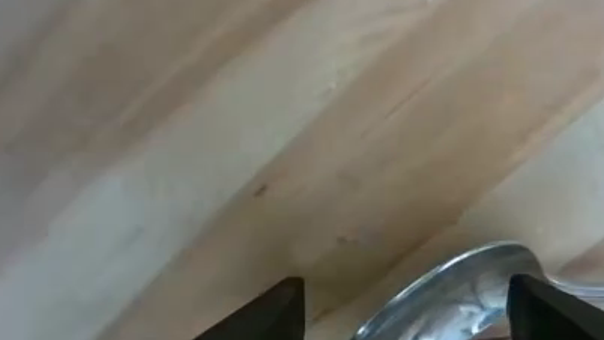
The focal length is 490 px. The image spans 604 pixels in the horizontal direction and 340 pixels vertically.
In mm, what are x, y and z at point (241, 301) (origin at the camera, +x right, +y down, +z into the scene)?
(-13, 30, 110)

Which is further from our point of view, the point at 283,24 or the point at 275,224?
the point at 275,224

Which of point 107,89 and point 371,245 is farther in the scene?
point 371,245

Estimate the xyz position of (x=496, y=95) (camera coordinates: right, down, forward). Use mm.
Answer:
(36, -14, 86)

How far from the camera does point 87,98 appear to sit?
77 millimetres

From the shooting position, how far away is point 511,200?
0.10m

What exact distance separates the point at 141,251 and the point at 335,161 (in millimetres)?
41

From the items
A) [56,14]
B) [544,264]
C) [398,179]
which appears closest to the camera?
[56,14]

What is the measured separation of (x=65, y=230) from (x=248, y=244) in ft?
0.11

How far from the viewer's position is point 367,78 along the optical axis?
3.19 inches

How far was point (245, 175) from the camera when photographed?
0.293 feet

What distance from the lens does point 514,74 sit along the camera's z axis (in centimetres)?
8.4

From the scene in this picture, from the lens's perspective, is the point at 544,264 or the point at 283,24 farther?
the point at 544,264

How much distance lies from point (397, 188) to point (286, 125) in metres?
0.03

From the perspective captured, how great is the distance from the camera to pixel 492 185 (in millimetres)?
100

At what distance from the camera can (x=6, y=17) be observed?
6.9 cm

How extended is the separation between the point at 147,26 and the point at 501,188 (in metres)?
0.07

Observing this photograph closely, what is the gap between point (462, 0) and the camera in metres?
0.07

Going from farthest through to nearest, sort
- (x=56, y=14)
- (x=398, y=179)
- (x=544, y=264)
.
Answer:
(x=544, y=264) → (x=398, y=179) → (x=56, y=14)

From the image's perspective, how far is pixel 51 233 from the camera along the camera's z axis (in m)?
0.09

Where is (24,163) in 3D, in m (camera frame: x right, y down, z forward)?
(-0.043, -0.001, 0.082)

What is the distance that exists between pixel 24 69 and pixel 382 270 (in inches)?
3.05
